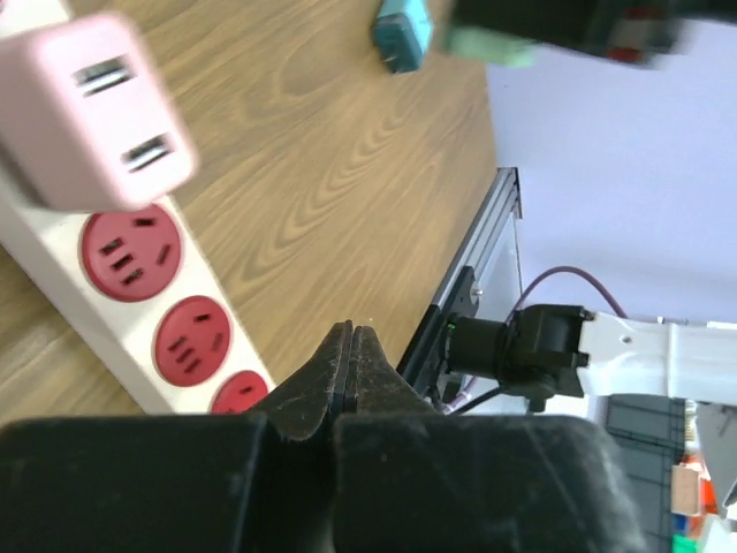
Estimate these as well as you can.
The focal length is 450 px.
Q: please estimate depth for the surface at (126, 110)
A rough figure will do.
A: 4 in.
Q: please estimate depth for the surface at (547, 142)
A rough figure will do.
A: 24 in.
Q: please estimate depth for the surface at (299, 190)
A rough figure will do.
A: 11 in.
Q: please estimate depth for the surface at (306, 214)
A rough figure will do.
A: 11 in.
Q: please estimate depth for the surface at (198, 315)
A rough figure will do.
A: 7 in.
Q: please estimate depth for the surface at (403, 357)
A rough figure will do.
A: 17 in.
